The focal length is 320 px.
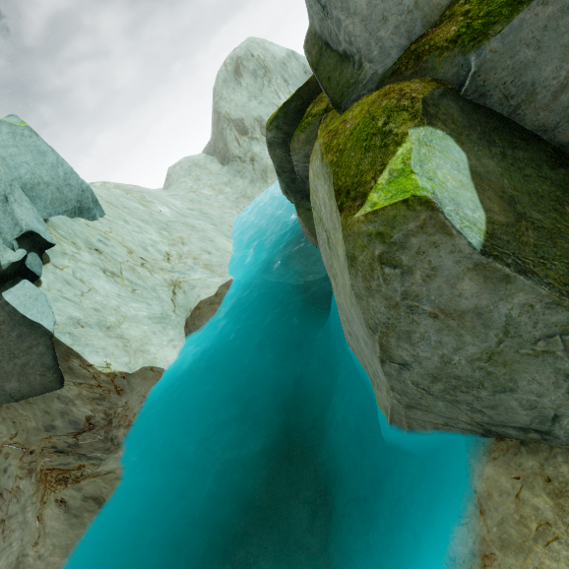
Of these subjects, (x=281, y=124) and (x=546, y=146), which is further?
(x=281, y=124)

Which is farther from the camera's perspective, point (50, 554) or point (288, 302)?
point (288, 302)

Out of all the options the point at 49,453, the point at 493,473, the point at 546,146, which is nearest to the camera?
the point at 546,146

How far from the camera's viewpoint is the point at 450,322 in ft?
14.7

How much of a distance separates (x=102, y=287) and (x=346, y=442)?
1471 cm

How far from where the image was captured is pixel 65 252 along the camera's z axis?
1689 cm

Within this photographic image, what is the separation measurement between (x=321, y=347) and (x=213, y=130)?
3482 cm

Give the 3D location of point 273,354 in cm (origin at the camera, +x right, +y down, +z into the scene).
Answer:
(-59, 365, 1632)

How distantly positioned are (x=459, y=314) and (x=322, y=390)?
397 inches

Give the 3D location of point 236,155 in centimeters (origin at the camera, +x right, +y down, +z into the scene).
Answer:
(-556, -1504, 3656)

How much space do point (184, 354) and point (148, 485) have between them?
6027 mm

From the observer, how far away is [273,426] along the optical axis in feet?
47.1

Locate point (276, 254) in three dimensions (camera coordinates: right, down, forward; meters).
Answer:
(-0.74, -2.61, 27.44)

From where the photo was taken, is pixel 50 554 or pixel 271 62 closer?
pixel 50 554

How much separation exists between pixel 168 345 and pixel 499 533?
1549 cm

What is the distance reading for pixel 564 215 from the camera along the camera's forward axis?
4.39 metres

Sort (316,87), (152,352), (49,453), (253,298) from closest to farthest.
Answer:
1. (316,87)
2. (49,453)
3. (152,352)
4. (253,298)

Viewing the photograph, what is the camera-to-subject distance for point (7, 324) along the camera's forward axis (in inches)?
517

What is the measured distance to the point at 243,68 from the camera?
38.0 m

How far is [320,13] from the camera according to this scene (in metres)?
5.71

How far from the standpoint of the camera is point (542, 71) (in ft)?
13.9

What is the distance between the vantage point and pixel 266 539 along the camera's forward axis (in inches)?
476

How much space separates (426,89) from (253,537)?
49.7 ft
